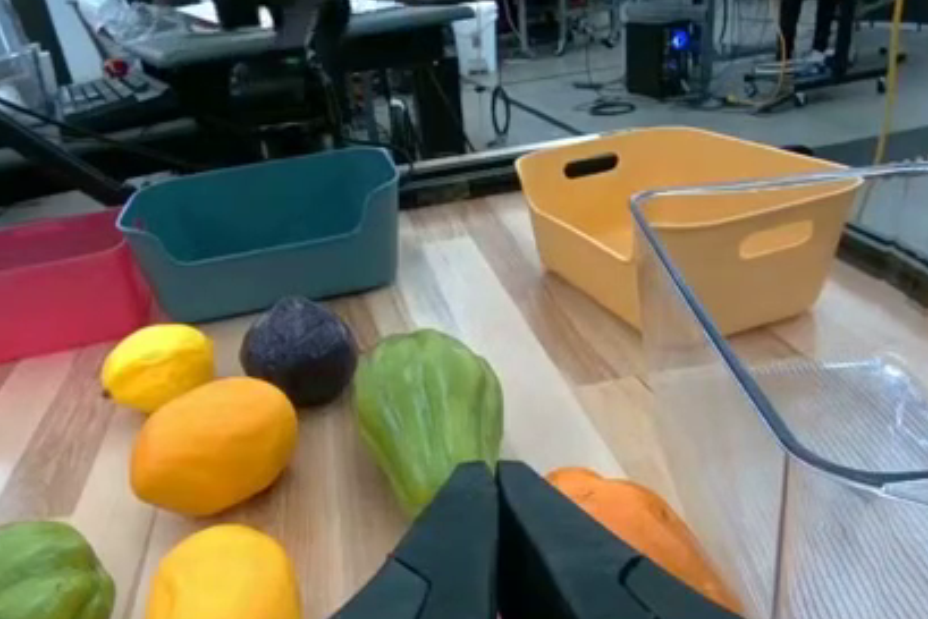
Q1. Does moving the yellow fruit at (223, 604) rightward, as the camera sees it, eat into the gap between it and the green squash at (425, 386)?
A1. Yes

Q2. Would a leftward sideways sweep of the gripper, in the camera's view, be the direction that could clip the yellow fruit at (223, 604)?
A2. Yes

